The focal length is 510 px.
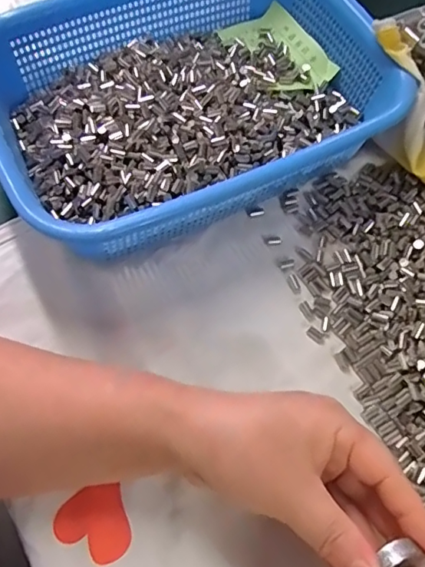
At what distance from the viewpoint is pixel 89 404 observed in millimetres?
257

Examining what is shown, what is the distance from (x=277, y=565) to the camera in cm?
28.4

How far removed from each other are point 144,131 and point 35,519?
0.832 feet

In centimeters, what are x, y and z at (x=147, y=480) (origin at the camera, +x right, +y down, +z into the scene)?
(-3.8, 11.5, 30.2)

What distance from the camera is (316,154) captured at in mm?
318

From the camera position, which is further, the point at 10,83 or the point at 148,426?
the point at 10,83

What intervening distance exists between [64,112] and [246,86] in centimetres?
13.9

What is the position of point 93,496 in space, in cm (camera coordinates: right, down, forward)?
(-6.8, 12.1, 29.3)

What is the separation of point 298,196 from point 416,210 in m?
0.085

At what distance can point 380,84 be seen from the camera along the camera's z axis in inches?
14.65

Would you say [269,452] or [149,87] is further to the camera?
[149,87]

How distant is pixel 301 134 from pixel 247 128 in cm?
4.2

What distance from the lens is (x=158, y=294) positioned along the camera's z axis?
0.348m

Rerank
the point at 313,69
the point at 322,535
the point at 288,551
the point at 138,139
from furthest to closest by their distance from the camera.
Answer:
the point at 313,69 → the point at 138,139 → the point at 288,551 → the point at 322,535

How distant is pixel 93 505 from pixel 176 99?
275mm

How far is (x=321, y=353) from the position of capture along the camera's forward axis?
340 millimetres

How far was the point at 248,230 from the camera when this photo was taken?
14.72 inches

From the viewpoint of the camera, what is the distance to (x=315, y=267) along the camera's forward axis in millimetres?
364

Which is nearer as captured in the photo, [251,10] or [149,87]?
[149,87]

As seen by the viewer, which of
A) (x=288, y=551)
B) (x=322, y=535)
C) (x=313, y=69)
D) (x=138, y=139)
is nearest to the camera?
(x=322, y=535)

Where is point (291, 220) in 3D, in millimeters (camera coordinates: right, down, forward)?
(59, -48, 381)

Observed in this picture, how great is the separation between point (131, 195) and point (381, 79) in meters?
0.203

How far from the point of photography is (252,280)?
1.171 ft
